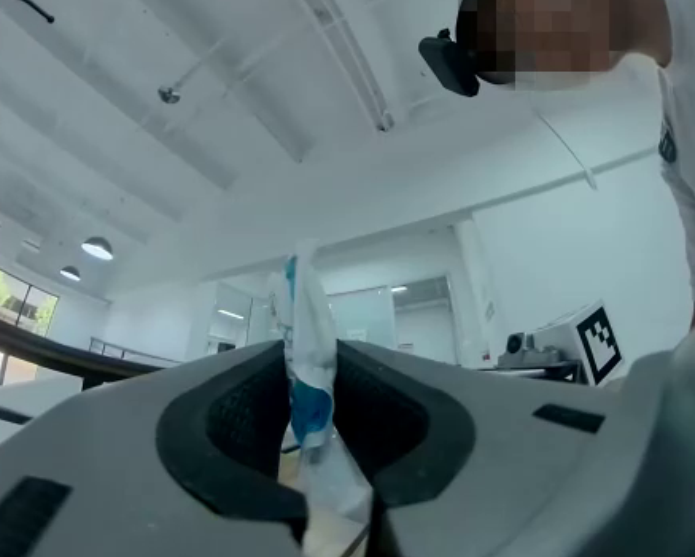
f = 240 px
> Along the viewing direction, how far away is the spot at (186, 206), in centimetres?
419.3 cm
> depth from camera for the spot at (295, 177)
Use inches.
127.1 in
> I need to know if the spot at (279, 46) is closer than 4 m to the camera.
yep
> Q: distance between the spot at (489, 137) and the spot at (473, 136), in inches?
6.9 in
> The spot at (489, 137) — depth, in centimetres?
216.1 cm
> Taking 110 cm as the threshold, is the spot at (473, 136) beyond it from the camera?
yep
